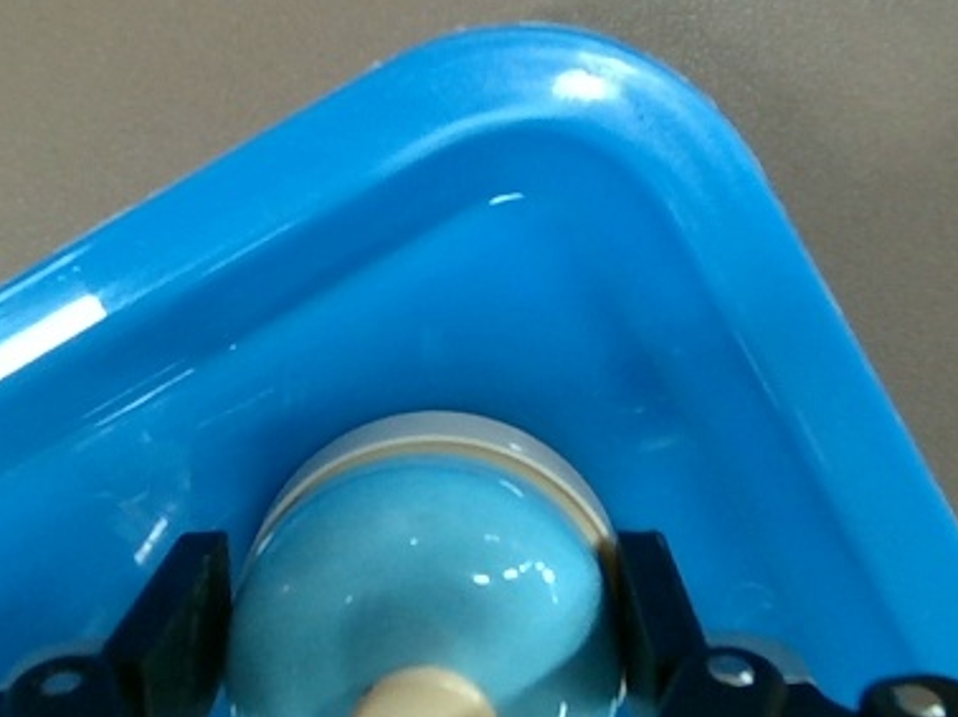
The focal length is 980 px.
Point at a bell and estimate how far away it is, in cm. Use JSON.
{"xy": [416, 614], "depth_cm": 12.5}
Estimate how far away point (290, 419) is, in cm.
16.2
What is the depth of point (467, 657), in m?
0.124
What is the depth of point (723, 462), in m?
0.161
